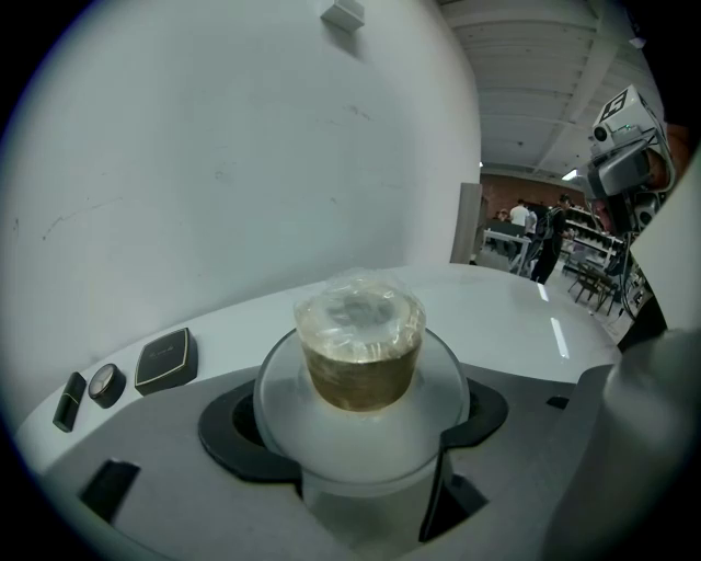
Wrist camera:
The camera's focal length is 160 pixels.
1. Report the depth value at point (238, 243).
0.201 meters
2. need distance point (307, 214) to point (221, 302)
0.194 meters
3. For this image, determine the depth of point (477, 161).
1.056 meters
